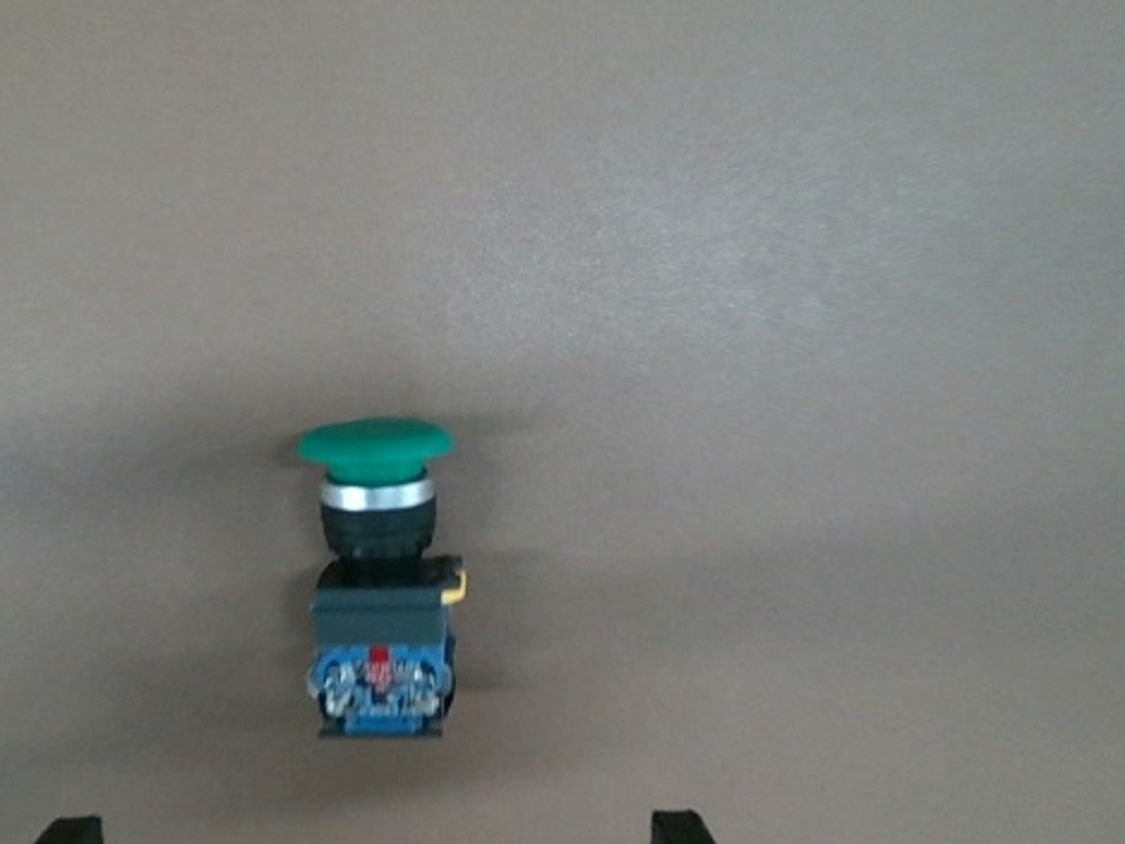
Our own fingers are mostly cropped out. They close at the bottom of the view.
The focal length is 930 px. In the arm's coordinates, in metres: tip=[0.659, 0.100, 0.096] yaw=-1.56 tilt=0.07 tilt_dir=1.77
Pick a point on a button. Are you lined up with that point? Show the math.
Button: at (377, 591)
Where the gripper would land: (412, 703)
Error right in the image ~ -0.008 m
Error up in the image ~ 0.028 m
Image right, in the arm's axes = (cos(yaw), sin(yaw)) = (cos(-1.56), sin(-1.56)) = (0.011, -1.000)
Image up, in the arm's axes = (-sin(yaw), cos(yaw)) = (1.000, 0.011)
Move = error right * image right + error up * image up = -0.008 * (0.011, -1.000) + 0.028 * (1.000, 0.011) = (0.028, 0.008) m
Target = tip + move = (0.659, 0.100) + (0.028, 0.008) = (0.687, 0.108) m
Length of the move = sqrt(0.028**2 + 0.008**2) = 0.029 m
Lined up (within 0.02 m)? 0.029 >= 0.02, so no
